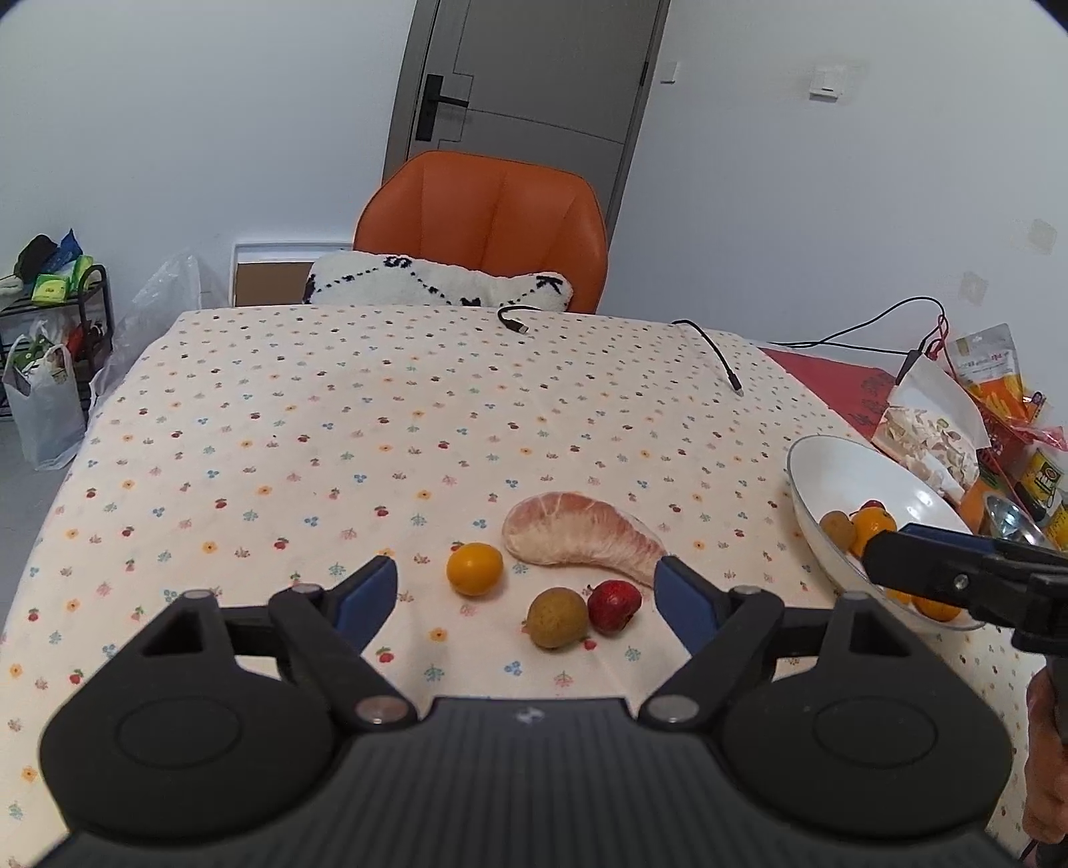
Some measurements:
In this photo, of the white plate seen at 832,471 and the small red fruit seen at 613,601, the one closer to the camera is the small red fruit.
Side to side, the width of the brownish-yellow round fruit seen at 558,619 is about 1 inch.
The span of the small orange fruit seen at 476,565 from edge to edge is 1 inch.
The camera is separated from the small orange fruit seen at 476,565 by 8 inches.
